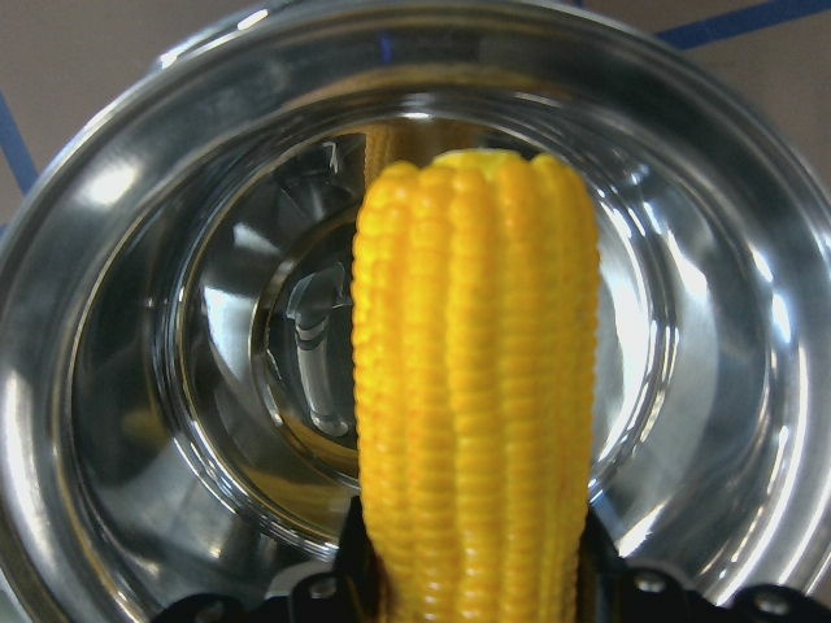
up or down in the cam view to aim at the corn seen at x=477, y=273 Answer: Up
